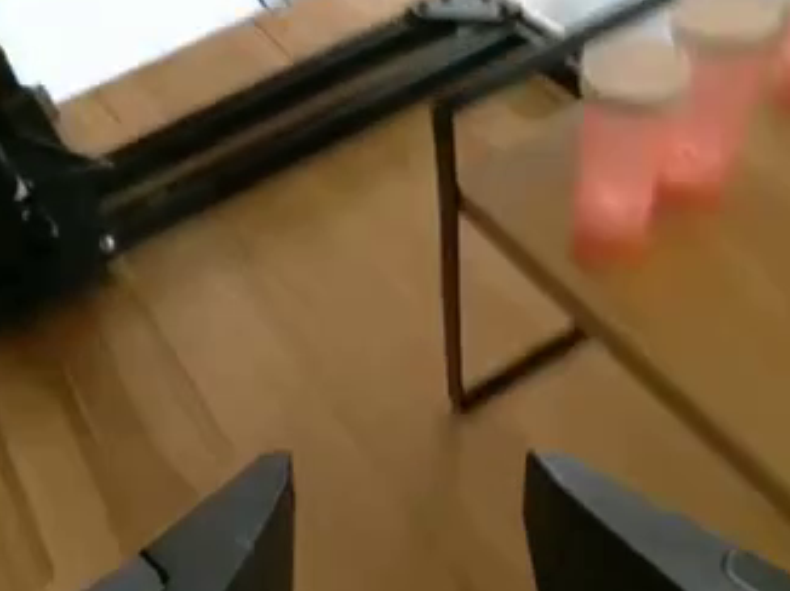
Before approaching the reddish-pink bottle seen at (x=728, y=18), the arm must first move 8.8 cm right and 6.5 cm up.
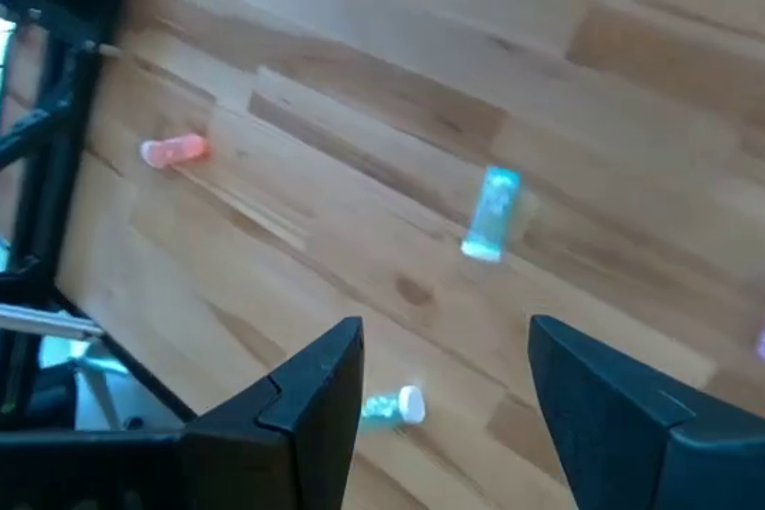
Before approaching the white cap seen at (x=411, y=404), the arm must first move 1.1 cm left and 18.3 cm down.
